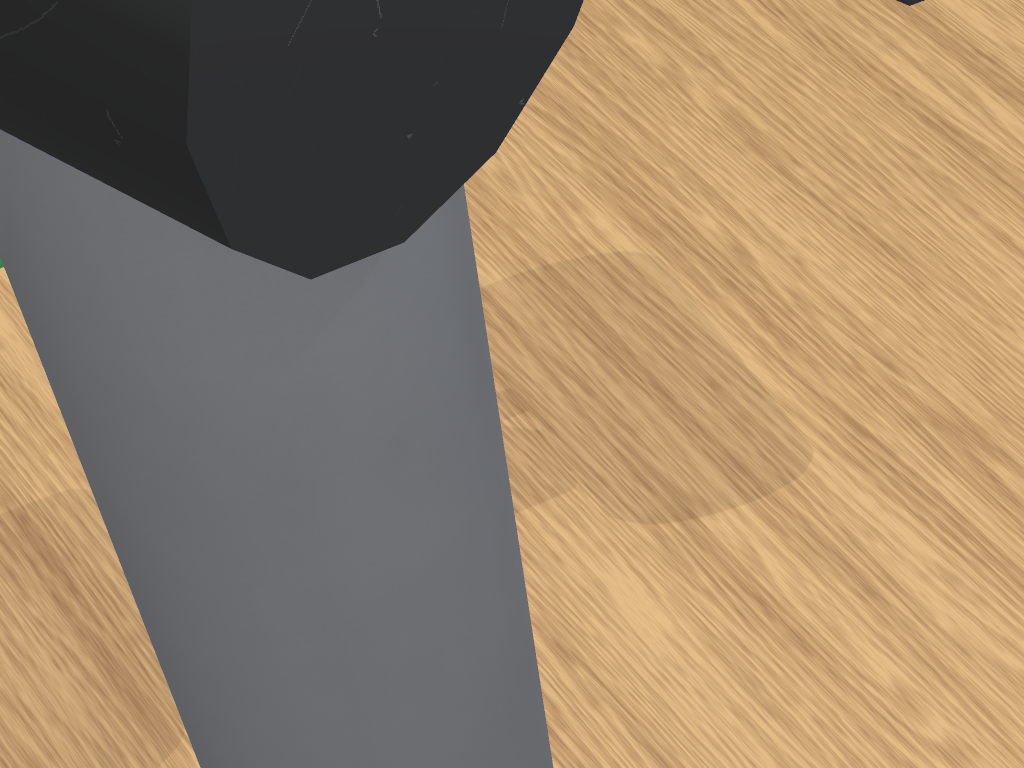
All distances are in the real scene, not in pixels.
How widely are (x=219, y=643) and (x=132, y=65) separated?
0.635 ft

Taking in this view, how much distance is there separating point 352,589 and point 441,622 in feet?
0.098

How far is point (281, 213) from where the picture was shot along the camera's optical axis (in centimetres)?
33.5

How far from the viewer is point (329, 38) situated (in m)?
0.326

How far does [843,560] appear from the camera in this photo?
1.057 m

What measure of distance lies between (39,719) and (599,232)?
0.356 m

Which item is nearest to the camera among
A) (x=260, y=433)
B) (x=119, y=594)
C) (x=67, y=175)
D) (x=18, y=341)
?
(x=67, y=175)

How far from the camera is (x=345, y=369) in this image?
0.414 meters

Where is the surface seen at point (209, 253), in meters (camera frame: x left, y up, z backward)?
(0.045, 0.020, -0.381)

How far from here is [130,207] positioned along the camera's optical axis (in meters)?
0.373

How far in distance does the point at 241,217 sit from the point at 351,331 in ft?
0.269

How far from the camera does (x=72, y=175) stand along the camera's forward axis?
370mm

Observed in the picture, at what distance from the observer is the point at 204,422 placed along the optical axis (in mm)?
417

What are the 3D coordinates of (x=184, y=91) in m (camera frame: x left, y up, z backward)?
(0.039, 0.035, -0.305)

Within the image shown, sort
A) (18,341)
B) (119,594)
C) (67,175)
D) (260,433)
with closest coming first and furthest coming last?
(67,175), (260,433), (119,594), (18,341)

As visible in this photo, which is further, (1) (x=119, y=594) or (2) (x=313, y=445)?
(1) (x=119, y=594)

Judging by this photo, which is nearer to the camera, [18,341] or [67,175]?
[67,175]

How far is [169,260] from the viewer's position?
38.3 centimetres

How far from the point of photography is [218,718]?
0.510m

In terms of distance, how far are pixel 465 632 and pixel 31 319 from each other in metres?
0.119

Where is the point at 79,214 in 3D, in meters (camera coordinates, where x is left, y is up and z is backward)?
(0.064, 0.025, -0.377)

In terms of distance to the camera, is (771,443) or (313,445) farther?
(771,443)

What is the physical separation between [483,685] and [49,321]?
14.5 centimetres
